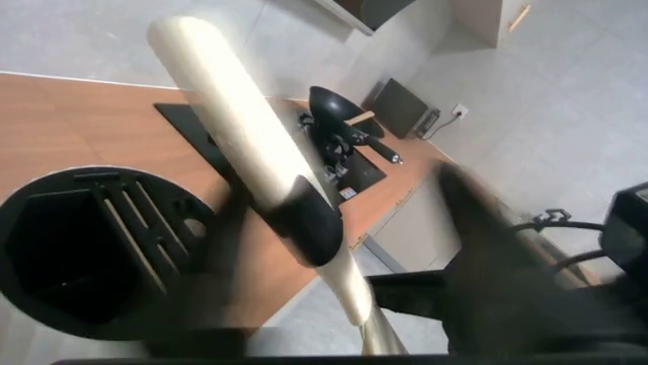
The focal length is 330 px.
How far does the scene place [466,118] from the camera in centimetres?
160.6

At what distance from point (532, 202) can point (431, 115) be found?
61.7 cm

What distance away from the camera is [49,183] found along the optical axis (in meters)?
0.197

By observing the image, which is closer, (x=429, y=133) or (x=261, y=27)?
(x=261, y=27)

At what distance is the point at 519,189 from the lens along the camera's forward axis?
154.2 cm

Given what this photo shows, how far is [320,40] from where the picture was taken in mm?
982

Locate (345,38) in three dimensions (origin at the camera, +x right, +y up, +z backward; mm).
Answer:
(75, 482, -1056)

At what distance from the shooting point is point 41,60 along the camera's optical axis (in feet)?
1.765

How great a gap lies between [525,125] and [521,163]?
17.6 cm

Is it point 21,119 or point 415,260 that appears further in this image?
point 415,260

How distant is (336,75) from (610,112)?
1.152 meters

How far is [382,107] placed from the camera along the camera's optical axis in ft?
5.220

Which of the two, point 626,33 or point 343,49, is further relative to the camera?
point 626,33

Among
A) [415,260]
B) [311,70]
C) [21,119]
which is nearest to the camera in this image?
[21,119]

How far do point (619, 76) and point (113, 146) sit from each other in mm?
1767

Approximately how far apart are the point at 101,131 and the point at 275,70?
0.529 m

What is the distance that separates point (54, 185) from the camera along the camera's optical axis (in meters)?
0.198

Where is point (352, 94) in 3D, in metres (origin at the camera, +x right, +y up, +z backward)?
(0.127, 0.392, -1.385)

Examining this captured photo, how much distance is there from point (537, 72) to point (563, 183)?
0.505 meters

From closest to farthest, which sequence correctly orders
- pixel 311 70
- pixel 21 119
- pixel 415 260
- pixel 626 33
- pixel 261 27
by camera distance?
pixel 21 119 → pixel 261 27 → pixel 311 70 → pixel 626 33 → pixel 415 260

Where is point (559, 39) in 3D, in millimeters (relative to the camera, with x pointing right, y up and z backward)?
(1008, 636, -1383)

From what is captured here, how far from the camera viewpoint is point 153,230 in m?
0.216

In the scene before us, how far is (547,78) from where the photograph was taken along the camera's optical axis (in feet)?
4.683
